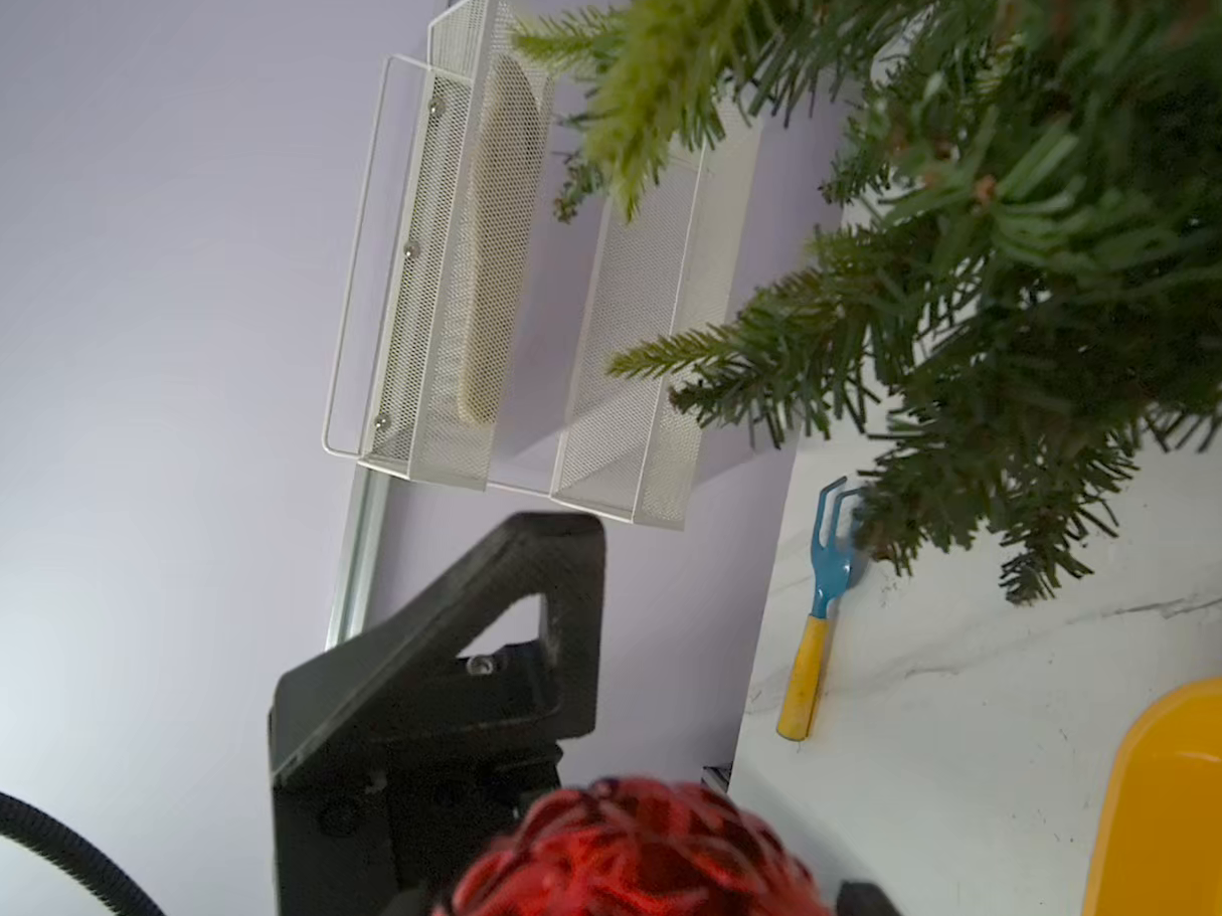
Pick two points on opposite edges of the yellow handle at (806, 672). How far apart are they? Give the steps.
True span ≈ 9.9 cm
Opposite edges: (790, 739), (820, 618)
Span in the image = sqrt((820 - 790)^2 + (739 - 618)^2) = 125 px
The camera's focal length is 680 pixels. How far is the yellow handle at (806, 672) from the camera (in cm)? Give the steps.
Depth = focal length * true span / span in the image = 680 * 9.9 / 125 = 53.9 cm
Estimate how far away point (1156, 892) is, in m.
0.270
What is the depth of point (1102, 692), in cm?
34.3
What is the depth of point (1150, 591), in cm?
32.8
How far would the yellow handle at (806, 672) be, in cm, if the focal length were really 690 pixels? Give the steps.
Depth = focal length * true span / span in the image = 690 * 9.9 / 125 = 54.6 cm
